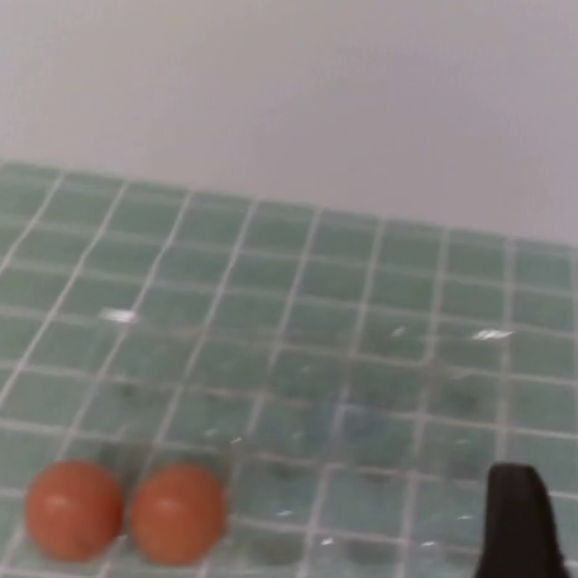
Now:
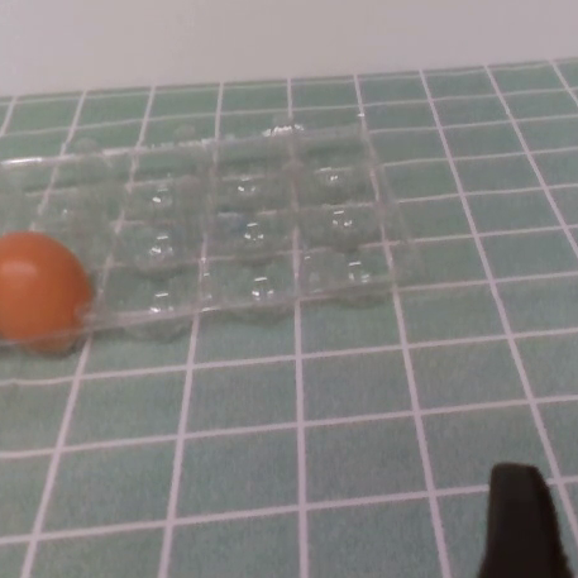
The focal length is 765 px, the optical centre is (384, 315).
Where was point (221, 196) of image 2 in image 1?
[354, 385]
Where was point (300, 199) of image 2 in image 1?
[427, 406]
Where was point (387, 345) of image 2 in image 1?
out of view
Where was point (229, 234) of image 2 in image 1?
[354, 438]
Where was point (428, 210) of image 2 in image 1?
[547, 451]
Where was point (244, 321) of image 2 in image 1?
[352, 558]
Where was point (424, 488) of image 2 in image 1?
out of view
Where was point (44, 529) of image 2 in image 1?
out of view
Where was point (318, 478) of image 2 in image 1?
out of view
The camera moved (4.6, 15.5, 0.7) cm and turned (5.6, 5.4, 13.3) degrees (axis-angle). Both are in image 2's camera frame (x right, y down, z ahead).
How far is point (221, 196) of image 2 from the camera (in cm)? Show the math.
In image 1: (354, 385)
Lens distortion: small
With the camera's turn undone = (354, 385) rotated by (-5.6, -5.4, -13.3) degrees = (307, 475)
Parallax in y = 475 - 196 = 279 px
Pixels from centre = 475 - 315 = 160 px
Depth = (focal length * move down - pixels from centre * move ahead) / parallax = (765 * 15.5 - 160 * 0.7) / 279 = (11857.5 - 112) / 279 = 11745.5 / 279 = 42.1 cm
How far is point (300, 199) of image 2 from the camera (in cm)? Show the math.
In image 1: (427, 406)
Lens distortion: small
With the camera's turn undone = (427, 406) rotated by (-5.6, -5.4, -13.3) degrees = (384, 478)
Parallax in y = 478 - 199 = 279 px
Pixels from centre = 478 - 315 = 163 px
Depth = (focal length * move down - pixels from centre * move ahead) / parallax = (765 * 15.5 - 163 * 0.7) / 279 = (11857.5 - 114.1) / 279 = 11743.4 / 279 = 42.1 cm
